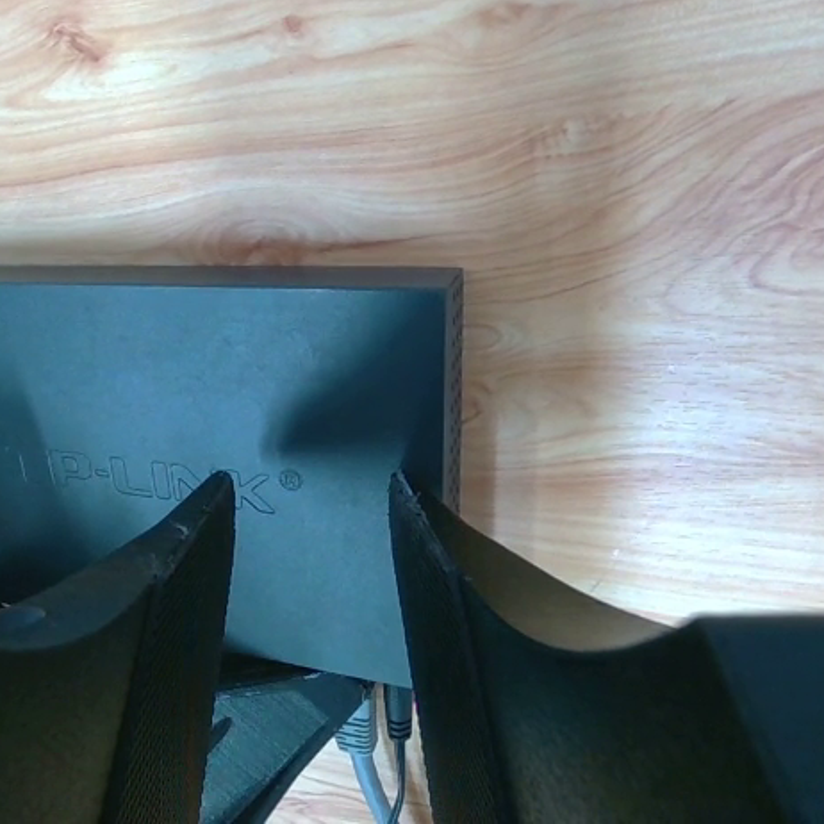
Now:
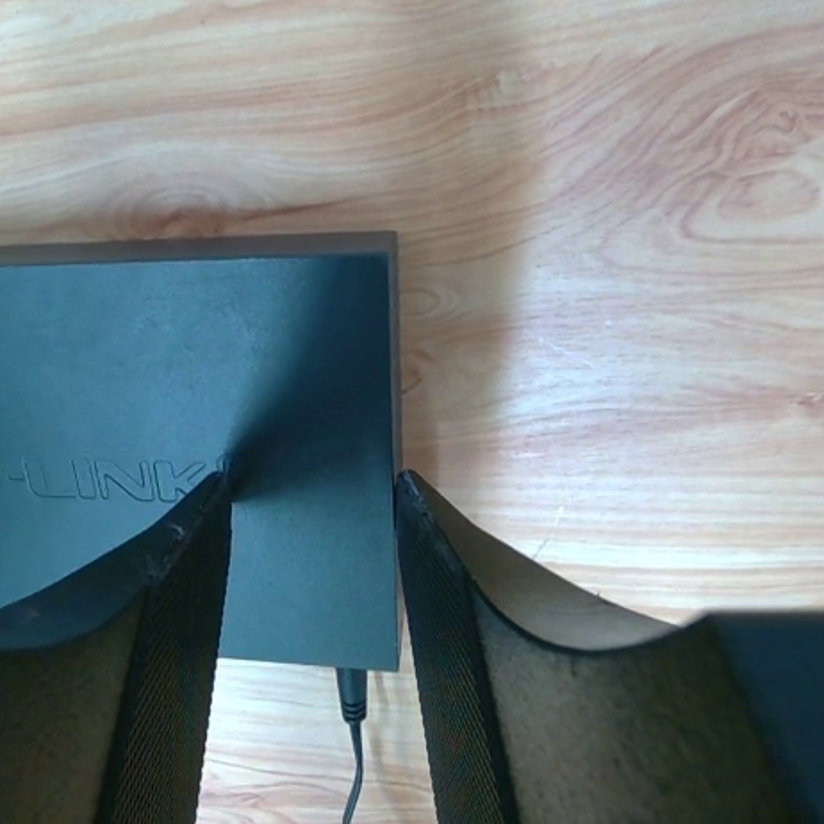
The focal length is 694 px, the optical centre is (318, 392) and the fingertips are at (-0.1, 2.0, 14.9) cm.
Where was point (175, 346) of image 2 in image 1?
[247, 365]
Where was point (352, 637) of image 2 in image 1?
[395, 655]
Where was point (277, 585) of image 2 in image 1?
[329, 598]
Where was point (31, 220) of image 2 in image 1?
[133, 243]
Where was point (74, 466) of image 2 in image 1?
[152, 468]
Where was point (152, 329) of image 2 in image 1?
[227, 348]
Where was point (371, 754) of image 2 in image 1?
[414, 776]
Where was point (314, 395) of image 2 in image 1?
[370, 418]
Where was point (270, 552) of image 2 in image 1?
[324, 564]
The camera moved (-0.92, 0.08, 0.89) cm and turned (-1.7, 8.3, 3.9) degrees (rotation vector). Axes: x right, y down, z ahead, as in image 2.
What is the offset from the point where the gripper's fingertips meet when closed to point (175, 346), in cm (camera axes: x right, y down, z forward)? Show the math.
Match in image 1: (247, 365)
Lens distortion: small
Without the rotation = (247, 365) rotated by (1.7, -8.3, -3.9) degrees = (141, 352)
Disparity in x = 141 − 175 = -34 px
Pixels from centre = 141 − 318 = -177 px
Depth = (focal length × move right − pixels from centre × move ahead) ÷ disparity = (694 × (-0.92) − (-177) × 0.89) ÷ (-34) = (-638.48 − (-157.53)) ÷ (-34) = -480.95 ÷ (-34) = 14.1 cm
Right of the camera = (x − centre x) × depth ÷ focal length = (175 − 318) × 14.1 ÷ 694 = -2.9 cm
Down from the camera = (y − centre y) × depth ÷ focal length = (346 − 392) × 14.1 ÷ 694 = -0.9 cm
From the fingertips = (right, down, depth) − fingertips = (-2.9, -0.9, 14.1) − (-0.1, 2.0, 14.9) = (-2.8, -2.9, -0.8) cm
Would closing now pinch that exact spot? no
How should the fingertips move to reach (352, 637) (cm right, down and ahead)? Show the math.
Match in image 1: (395, 655)
Lens distortion: small
Without the rotation = (395, 655) rotated by (1.7, -8.3, -3.9) degrees = (311, 628)
Disparity in x = 311 − 352 = -41 px
Pixels from centre = 311 − 318 = -7 px
Depth = (focal length × move right − pixels from centre × move ahead) ÷ disparity = (694 × (-0.92) − (-7) × 0.89) ÷ (-41) = (-638.48 − (-6.23)) ÷ (-41) = -632.25 ÷ (-41) = 15.4 cm
Right of the camera = (x − centre x) × depth ÷ focal length = (352 − 318) × 15.4 ÷ 694 = 0.8 cm
Down from the camera = (y − centre y) × depth ÷ focal length = (637 − 392) × 15.4 ÷ 694 = 5.4 cm
From the fingertips = (right, down, depth) − fingertips = (0.8, 5.4, 15.4) − (-0.1, 2.0, 14.9) = (0.9, 3.4, 0.5) cm
Would closing now pinch that exact spot? no
